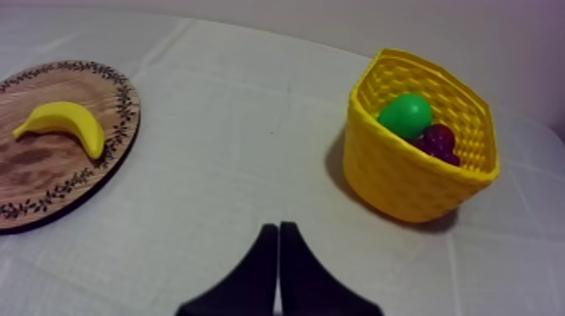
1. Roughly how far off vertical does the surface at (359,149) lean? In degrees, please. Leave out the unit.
11
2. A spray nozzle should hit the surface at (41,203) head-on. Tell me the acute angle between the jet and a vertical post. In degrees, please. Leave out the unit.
9
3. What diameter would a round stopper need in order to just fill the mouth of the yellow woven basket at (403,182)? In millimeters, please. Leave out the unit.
216
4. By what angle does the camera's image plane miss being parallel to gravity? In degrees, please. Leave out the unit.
45
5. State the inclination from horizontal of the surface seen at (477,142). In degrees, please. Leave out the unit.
74
